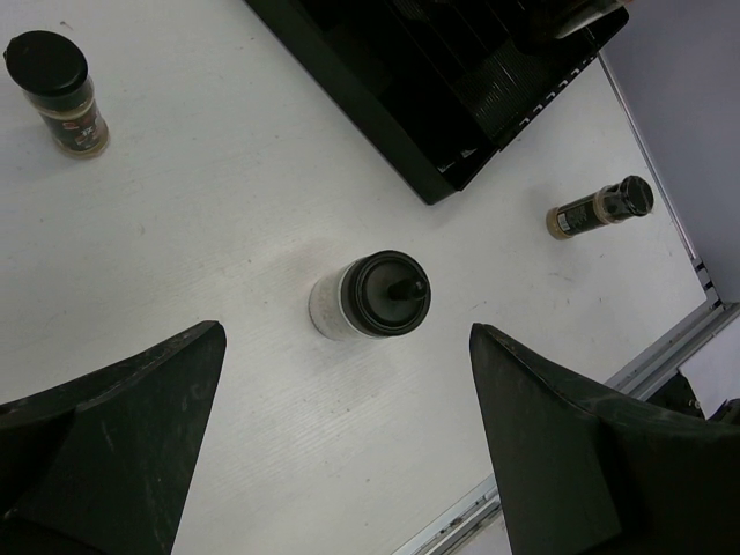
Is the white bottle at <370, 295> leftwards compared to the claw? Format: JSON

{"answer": false}

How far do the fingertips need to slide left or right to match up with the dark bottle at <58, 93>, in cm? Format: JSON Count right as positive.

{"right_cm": -17.6}

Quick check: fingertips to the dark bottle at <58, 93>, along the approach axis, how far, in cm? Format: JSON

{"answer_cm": 17.2}

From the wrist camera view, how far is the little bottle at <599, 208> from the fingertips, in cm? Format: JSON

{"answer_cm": 40.7}

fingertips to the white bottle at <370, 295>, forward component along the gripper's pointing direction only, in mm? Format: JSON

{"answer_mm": 109}

